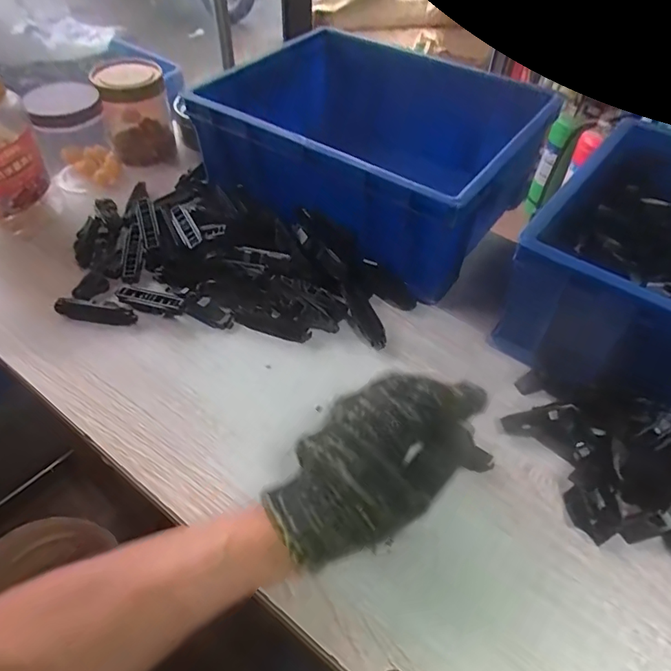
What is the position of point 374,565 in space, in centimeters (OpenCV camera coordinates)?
(2.7, 16.2, 36.2)

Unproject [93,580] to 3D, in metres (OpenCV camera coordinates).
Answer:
(-0.134, 0.136, 0.285)

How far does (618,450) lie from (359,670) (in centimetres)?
24.7

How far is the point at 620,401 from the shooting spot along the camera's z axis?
16.70 inches

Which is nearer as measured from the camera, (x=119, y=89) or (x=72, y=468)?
(x=119, y=89)

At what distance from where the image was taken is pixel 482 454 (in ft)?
1.340

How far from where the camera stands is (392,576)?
358 millimetres

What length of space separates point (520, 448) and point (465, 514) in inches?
3.03

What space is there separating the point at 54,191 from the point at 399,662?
23.14 inches

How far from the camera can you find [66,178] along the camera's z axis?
68.1 cm

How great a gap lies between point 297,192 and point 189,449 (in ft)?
0.939

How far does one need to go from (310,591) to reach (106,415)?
0.228 meters

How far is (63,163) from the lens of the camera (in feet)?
2.166

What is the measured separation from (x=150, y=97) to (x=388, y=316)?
51.5 cm

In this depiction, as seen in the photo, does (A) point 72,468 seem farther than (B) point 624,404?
Yes

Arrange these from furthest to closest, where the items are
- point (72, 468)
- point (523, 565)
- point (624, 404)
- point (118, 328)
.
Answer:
point (72, 468)
point (118, 328)
point (624, 404)
point (523, 565)

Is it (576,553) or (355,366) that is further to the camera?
(355,366)

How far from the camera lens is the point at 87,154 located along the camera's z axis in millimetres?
694

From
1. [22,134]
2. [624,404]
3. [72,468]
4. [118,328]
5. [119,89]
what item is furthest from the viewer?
[72,468]

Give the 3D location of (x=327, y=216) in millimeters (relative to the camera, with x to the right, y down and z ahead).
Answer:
(-8, -124, 537)

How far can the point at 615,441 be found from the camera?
401 millimetres

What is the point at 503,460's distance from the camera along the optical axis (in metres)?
0.417

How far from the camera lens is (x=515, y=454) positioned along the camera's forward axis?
0.420 m
